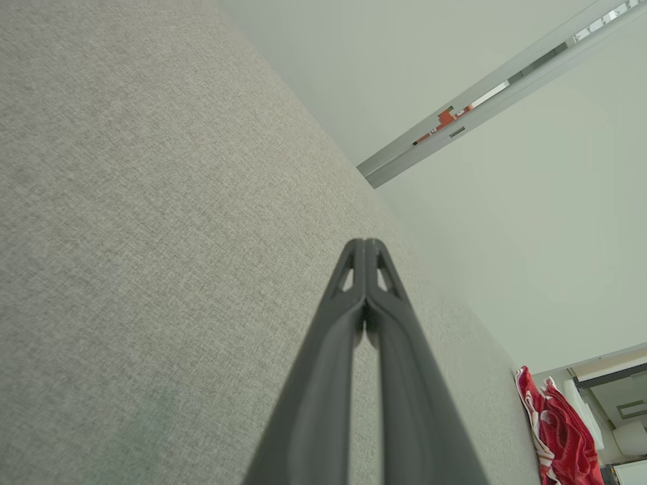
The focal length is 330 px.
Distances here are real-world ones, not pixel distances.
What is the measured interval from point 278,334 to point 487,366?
404mm

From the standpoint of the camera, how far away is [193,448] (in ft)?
0.538

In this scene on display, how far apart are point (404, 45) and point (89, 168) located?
631mm

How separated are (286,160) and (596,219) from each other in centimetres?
82.9

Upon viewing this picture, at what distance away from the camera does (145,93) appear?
0.231 m

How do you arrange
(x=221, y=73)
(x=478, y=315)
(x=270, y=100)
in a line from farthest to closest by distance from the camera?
(x=478, y=315) → (x=270, y=100) → (x=221, y=73)

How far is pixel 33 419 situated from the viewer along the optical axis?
5.16 inches

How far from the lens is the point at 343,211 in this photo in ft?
1.163

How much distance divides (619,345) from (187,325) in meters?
1.325

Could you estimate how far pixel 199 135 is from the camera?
0.248 meters

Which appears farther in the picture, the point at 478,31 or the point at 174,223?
the point at 478,31

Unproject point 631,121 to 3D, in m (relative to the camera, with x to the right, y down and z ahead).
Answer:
(0.644, -0.253, 0.603)

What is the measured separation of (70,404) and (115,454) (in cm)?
2.8

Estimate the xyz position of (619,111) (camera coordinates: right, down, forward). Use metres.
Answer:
(0.608, -0.270, 0.597)

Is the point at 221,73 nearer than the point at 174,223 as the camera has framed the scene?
No

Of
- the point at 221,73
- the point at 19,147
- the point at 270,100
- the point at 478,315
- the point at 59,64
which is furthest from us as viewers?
the point at 478,315

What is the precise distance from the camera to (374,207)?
0.434m

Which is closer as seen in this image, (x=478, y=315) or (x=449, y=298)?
(x=449, y=298)

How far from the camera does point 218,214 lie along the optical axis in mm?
228

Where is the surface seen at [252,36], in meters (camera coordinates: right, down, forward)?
(-0.147, -0.429, 0.674)

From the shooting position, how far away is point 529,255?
84.6 cm

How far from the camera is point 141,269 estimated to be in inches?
7.04

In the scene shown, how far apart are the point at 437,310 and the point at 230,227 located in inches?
12.14
